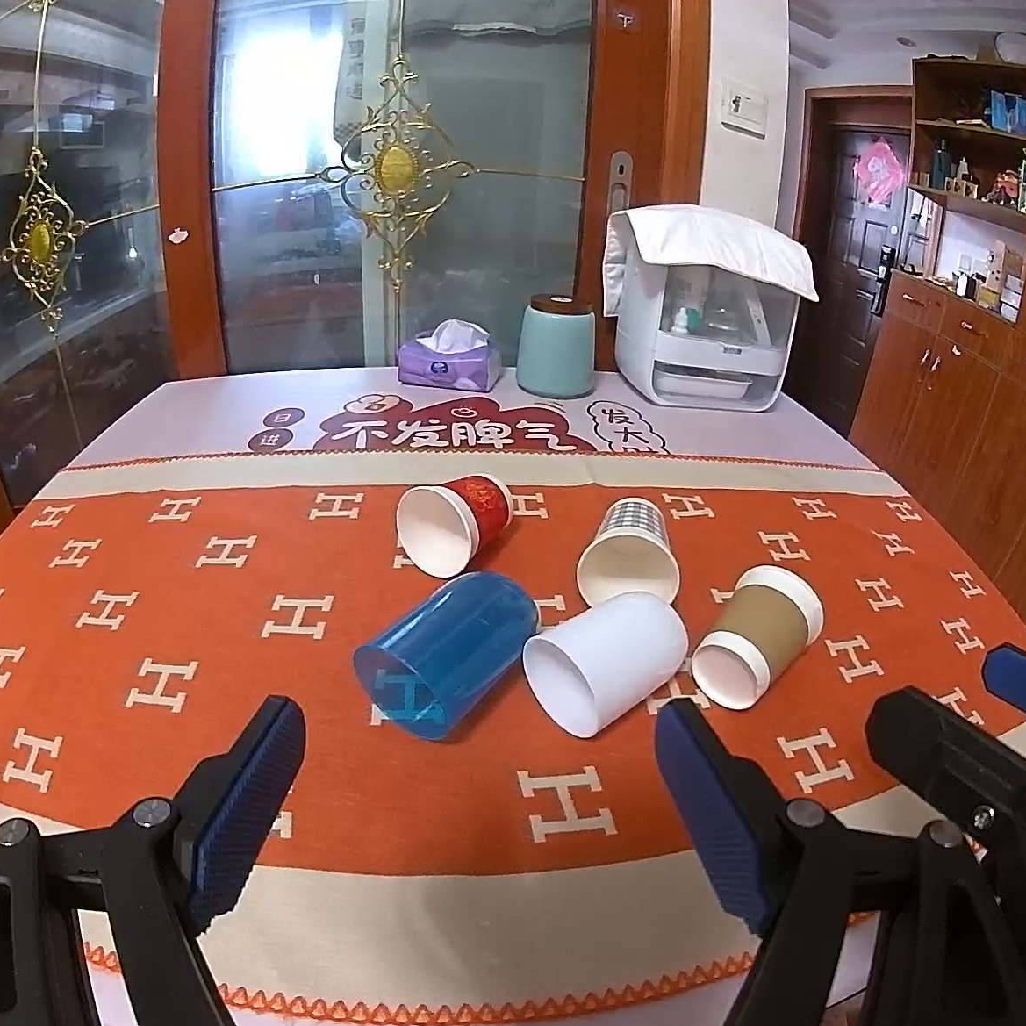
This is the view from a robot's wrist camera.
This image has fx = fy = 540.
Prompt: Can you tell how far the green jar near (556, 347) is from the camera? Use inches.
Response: Maybe 28.4 inches.

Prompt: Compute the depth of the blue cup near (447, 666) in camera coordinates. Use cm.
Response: About 29.0 centimeters.

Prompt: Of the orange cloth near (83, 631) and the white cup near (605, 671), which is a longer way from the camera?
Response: That's the orange cloth.

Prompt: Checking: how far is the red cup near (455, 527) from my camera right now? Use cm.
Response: Around 41.1 centimeters.

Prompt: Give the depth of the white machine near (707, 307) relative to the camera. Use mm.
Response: Its depth is about 693 millimeters.

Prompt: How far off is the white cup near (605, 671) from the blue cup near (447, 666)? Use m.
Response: Just about 0.089 meters.

